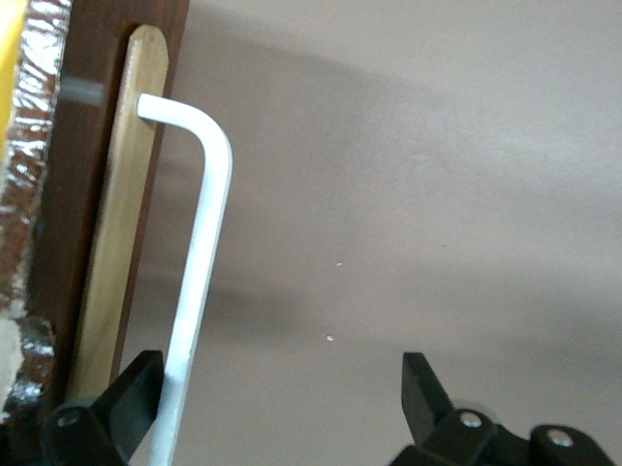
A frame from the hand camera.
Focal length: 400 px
(1) Distance, please: fingertips to the white bar handle at (155,108). Give it in cm. Use a full sentence.
Solution: The Euclidean distance from the gripper fingertips to the white bar handle at (155,108) is 11.2 centimeters.
(2) How far across, left or right, is the yellow block at (0,1) from the jaws in cm? Use a full sentence.
Solution: The horizontal offset in the image from the tool tip to the yellow block at (0,1) is 9.7 centimeters to the left.
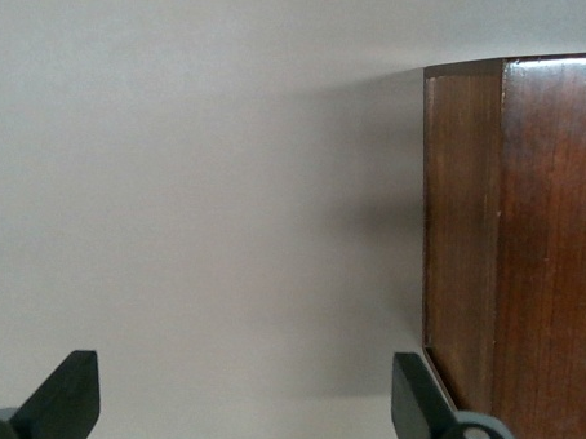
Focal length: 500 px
(3) Distance, please: fingertips to the wooden box at (554,155). Give it in cm. Use a full sentence.
Solution: The Euclidean distance from the gripper fingertips to the wooden box at (554,155) is 30.5 centimeters.
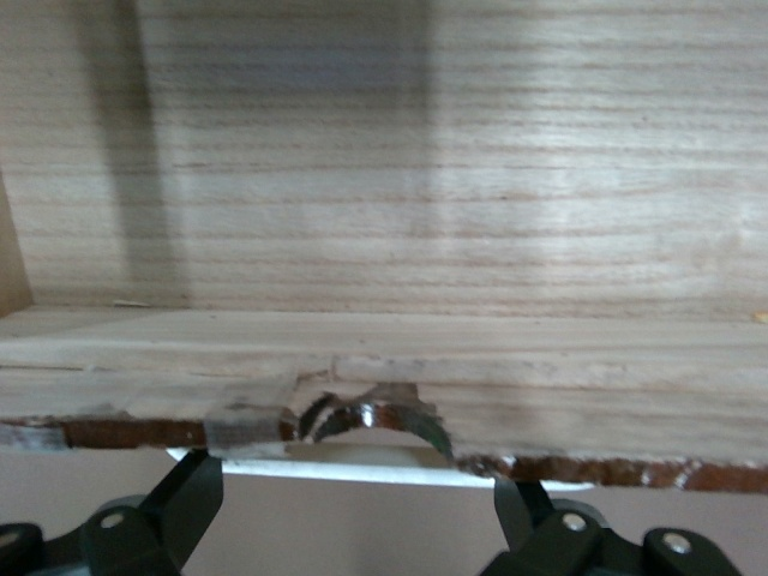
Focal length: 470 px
(4) Distance, please: fingertips to the wooden box at (462,225). Give it in cm. Use a full sentence.
Solution: The Euclidean distance from the gripper fingertips to the wooden box at (462,225) is 9.5 centimeters.
